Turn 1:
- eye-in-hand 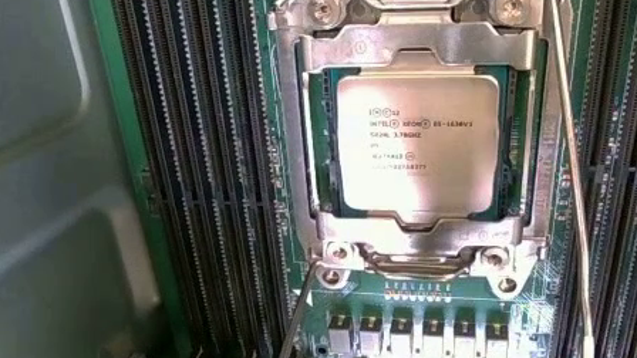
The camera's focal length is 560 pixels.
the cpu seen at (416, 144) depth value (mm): 152
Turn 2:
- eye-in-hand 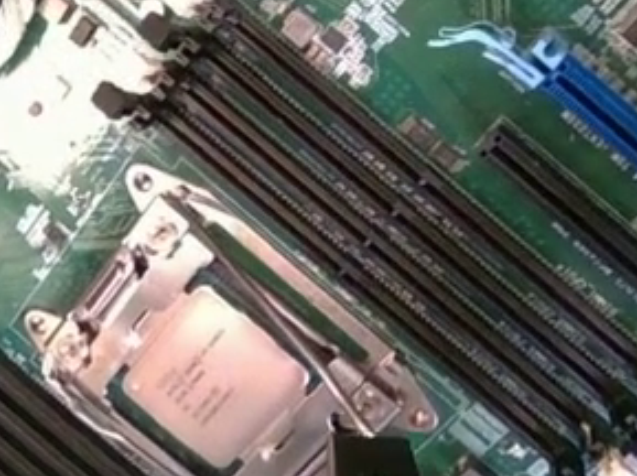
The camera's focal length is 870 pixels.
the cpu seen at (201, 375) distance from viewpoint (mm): 232
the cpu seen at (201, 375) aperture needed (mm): 42
